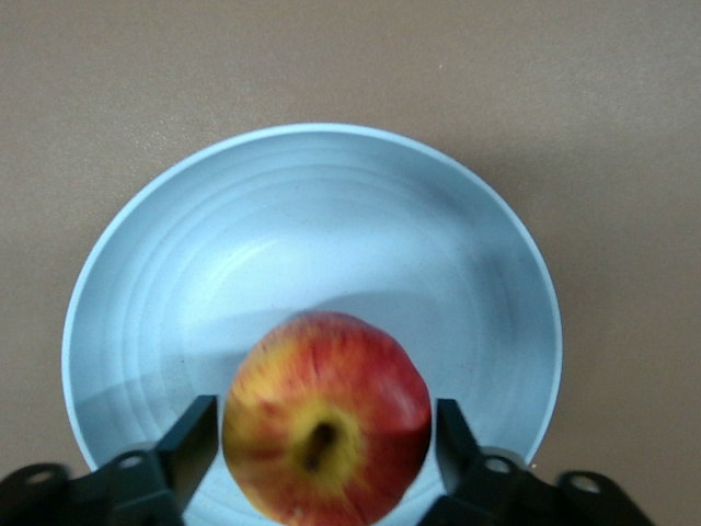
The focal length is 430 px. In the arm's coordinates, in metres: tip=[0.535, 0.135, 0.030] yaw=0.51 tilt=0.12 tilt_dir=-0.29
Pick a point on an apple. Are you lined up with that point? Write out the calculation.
Apple: at (326, 427)
Going straight down, the gripper lands at: (327, 428)
Error right in the image: about 0.000 m
Error up in the image: about 0.018 m
Image right, in the arm's axes = (cos(yaw), sin(yaw)) = (cos(0.51), sin(0.51)) = (0.873, 0.488)
Image up, in the arm's axes = (-sin(yaw), cos(yaw)) = (-0.488, 0.873)
Move = error right * image right + error up * image up = 0.000 * (0.873, 0.488) + 0.018 * (-0.488, 0.873) = (-0.009, 0.016) m
Goal = tip + move = (0.535, 0.135) + (-0.009, 0.016) = (0.526, 0.151) m
Length of the move = sqrt((-0.009)^2 + 0.016^2) = 0.018 m
Lined up (within 0.02 m)? 0.018 < 0.02, so yes
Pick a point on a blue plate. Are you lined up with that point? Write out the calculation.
Blue plate: at (280, 221)
Going straight down, the gripper lands at: (327, 428)
Error right in the image: about -0.016 m
Error up in the image: about 0.079 m
Image right, in the arm's axes = (cos(yaw), sin(yaw)) = (cos(0.51), sin(0.51)) = (0.873, 0.488)
Image up, in the arm's axes = (-sin(yaw), cos(yaw)) = (-0.488, 0.873)
Move = error right * image right + error up * image up = -0.016 * (0.873, 0.488) + 0.079 * (-0.488, 0.873) = (-0.053, 0.061) m
Goal = tip + move = (0.535, 0.135) + (-0.053, 0.061) = (0.482, 0.196) m
Length of the move = sqrt((-0.053)^2 + 0.061^2) = 0.081 m
Lined up (within 0.02 m)? 0.081 >= 0.02, so no
